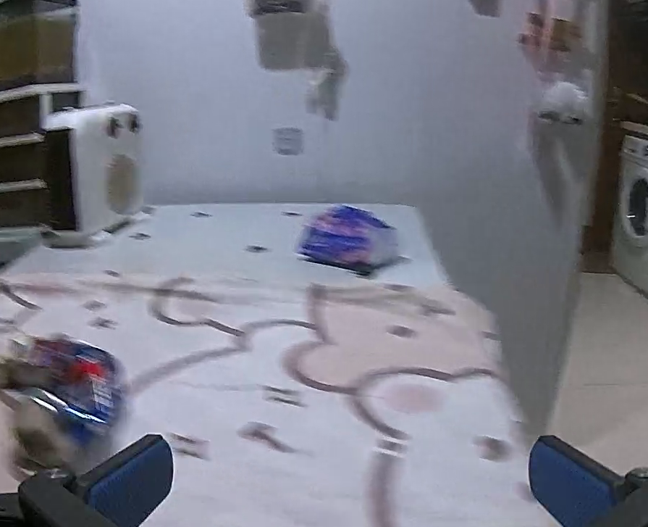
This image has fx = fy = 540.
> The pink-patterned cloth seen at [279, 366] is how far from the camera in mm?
495
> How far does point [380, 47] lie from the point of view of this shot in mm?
1058
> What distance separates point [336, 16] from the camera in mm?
1043
